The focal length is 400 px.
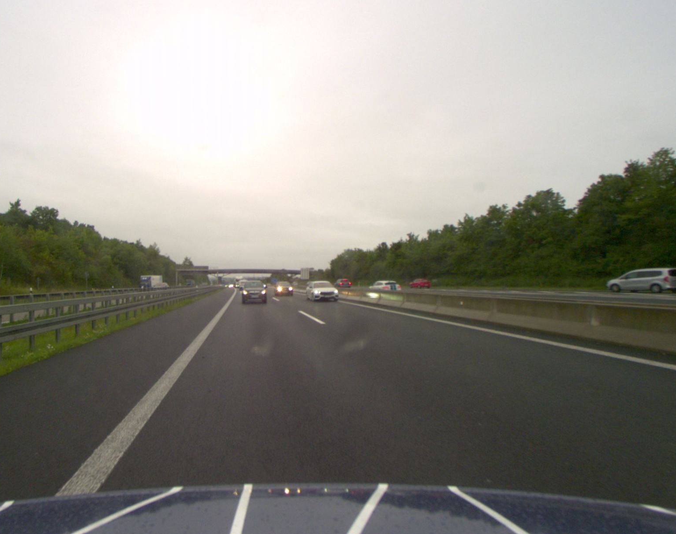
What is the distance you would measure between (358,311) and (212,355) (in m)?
12.1

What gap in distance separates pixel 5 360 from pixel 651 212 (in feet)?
188

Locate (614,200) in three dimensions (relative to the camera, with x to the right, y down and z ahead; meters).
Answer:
(28.07, -6.79, 50.65)

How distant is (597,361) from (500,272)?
55175 millimetres

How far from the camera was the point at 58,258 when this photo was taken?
6081 cm

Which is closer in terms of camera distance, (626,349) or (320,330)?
(626,349)

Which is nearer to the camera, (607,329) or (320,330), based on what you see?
(607,329)

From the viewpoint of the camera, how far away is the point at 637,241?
47.3 meters

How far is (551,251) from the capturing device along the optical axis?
5569 centimetres

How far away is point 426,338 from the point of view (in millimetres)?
11438

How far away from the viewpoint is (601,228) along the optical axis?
5014 cm

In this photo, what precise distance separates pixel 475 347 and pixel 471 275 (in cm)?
6046

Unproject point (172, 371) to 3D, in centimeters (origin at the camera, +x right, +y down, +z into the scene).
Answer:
(-314, 198, 696)

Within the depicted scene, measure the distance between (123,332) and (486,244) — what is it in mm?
61250

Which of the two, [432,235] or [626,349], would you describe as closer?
[626,349]

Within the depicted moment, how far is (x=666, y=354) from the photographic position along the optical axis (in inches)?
336

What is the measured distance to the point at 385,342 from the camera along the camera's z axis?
10721mm

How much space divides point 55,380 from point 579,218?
5732 centimetres

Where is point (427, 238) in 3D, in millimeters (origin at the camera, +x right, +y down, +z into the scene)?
(16057, -5359, 85192)

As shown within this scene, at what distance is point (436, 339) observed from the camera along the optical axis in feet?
36.1

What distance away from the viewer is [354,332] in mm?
12347

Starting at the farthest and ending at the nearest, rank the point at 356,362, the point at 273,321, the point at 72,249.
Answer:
the point at 72,249 > the point at 273,321 > the point at 356,362

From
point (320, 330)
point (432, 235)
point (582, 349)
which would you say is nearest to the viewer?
point (582, 349)
